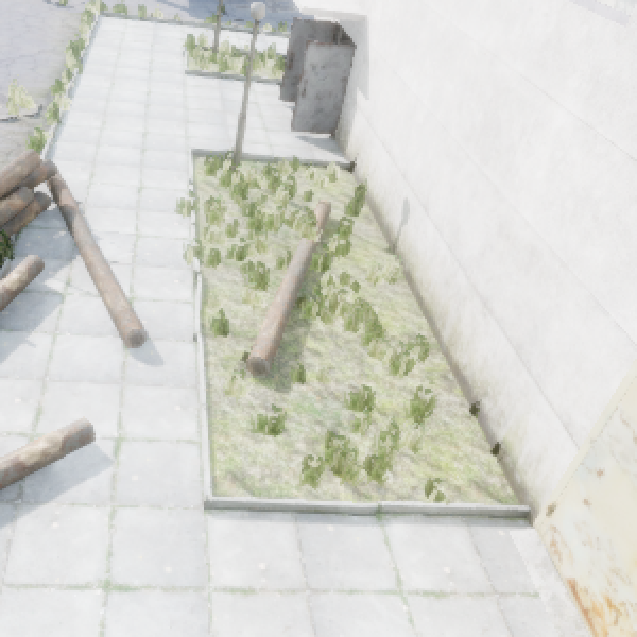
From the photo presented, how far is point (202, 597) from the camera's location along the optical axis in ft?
21.3

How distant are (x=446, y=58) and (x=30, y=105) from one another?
992cm

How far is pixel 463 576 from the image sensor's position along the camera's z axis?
7.45 metres

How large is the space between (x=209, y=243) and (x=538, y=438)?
257 inches

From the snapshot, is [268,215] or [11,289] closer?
[11,289]

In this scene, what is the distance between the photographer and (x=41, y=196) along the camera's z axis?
11630mm

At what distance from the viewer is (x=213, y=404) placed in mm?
8735

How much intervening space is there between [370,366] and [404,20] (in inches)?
286

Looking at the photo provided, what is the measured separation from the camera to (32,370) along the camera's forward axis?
8490mm

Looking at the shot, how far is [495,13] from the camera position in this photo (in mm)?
9996

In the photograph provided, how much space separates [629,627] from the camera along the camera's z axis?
21.7 feet

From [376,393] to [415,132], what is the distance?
5299 mm

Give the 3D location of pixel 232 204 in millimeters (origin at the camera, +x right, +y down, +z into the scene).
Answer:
(-1792, -2269, 13555)

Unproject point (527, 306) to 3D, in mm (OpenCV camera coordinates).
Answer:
(2455, -131, 8679)

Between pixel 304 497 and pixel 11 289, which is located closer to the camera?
pixel 304 497

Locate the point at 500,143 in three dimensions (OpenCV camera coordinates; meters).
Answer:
(2.35, -2.34, 9.62)

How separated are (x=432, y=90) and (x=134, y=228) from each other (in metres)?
5.66

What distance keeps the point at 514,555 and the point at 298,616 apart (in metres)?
2.68

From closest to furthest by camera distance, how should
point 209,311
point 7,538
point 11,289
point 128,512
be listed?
point 7,538 → point 128,512 → point 11,289 → point 209,311

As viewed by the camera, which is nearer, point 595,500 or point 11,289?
point 595,500

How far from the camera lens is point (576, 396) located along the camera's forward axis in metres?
7.66

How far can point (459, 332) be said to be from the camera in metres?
10.3

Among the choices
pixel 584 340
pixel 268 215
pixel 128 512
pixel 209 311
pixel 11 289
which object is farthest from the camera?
pixel 268 215
